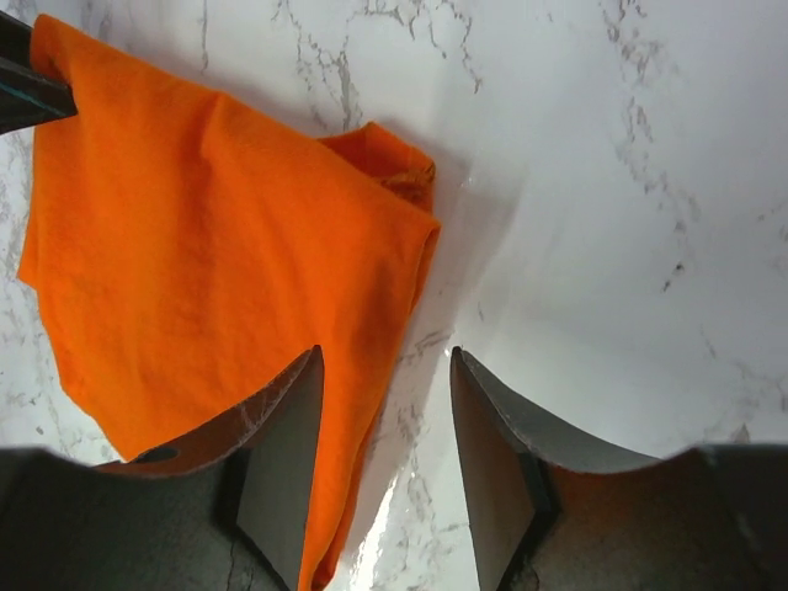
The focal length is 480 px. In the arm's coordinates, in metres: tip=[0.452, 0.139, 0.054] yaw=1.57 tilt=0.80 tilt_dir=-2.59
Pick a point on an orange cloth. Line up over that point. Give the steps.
Orange cloth: at (206, 243)
Where the gripper would land: (437, 330)
Error right in the image ~ -0.090 m
Error up in the image ~ 0.032 m
Image right, in the arm's axes = (cos(yaw), sin(yaw)) = (cos(1.57), sin(1.57)) = (0.001, 1.000)
Image up, in the arm's axes = (-sin(yaw), cos(yaw)) = (-1.000, 0.001)
Move = error right * image right + error up * image up = -0.090 * (0.001, 1.000) + 0.032 * (-1.000, 0.001) = (-0.032, -0.090) m
New position = tip + move = (0.452, 0.139) + (-0.032, -0.090) = (0.420, 0.049) m
Length of the move = sqrt((-0.032)**2 + (-0.090)**2) = 0.096 m
Lined up before moving (within 0.02 m)? 0.096 >= 0.02, so no
